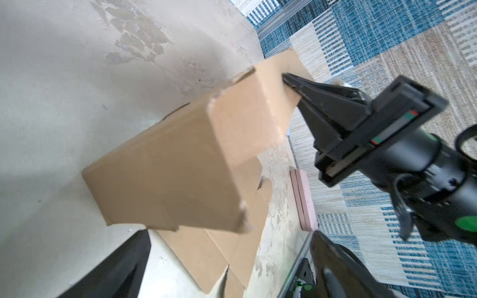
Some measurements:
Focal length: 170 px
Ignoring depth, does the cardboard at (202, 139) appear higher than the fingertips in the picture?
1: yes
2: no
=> 1
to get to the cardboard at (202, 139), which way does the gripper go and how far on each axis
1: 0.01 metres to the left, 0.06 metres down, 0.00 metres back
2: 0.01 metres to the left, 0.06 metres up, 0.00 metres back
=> 2
